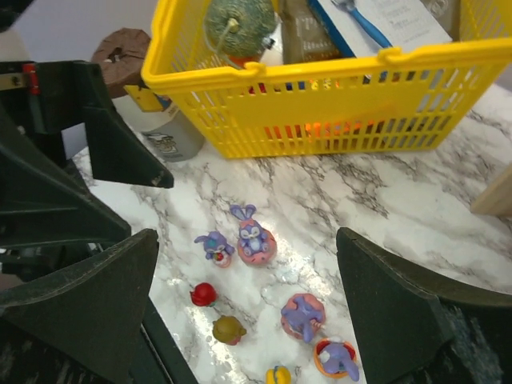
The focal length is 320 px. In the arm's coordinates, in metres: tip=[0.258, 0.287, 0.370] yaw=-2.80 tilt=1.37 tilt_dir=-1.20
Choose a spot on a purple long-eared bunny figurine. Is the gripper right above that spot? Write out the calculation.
Purple long-eared bunny figurine: at (219, 251)
Spot straight below the gripper: (297, 316)
Offset right in the picture ≈ -0.116 m
Offset up in the picture ≈ 0.104 m
Picture right, in the arm's axes = (cos(yaw), sin(yaw)) = (cos(-2.80), sin(-2.80)) = (-0.942, -0.335)
Picture up, in the arm's axes = (-sin(yaw), cos(yaw)) = (0.335, -0.942)
Move = offset right · picture right + offset up · picture up = -0.116 · (-0.942, -0.335) + 0.104 · (0.335, -0.942) = (0.144, -0.059) m
Goal = tip + move = (0.258, 0.287) + (0.144, -0.059) = (0.402, 0.228) m
Distance to move = √(0.144² + (-0.059)²) = 0.156 m
Lined up (within 0.02 m)? 0.156 ≥ 0.02, so no
